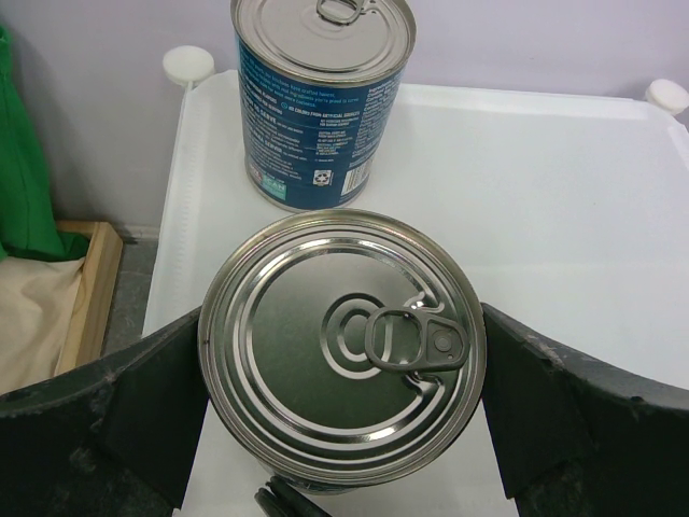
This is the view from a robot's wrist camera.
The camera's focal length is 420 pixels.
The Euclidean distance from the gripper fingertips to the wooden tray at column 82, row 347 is 17.2 inches.
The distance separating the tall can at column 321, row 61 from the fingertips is 4.4 inches.
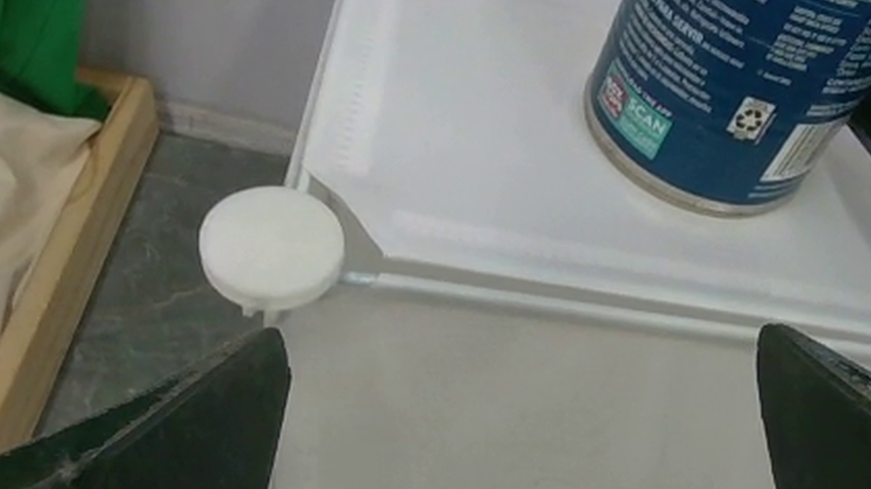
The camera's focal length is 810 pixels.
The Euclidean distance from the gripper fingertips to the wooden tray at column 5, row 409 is 15.6 inches.
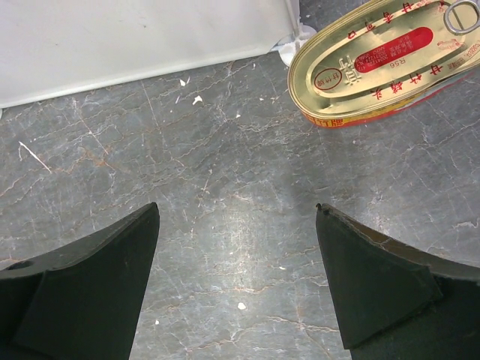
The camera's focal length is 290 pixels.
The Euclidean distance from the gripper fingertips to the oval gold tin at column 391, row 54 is 6.1 inches.
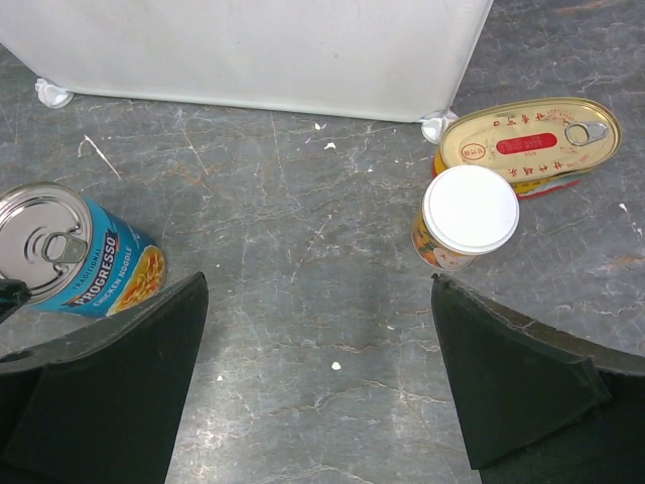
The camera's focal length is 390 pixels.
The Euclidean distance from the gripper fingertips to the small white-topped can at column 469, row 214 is 6.6 inches.
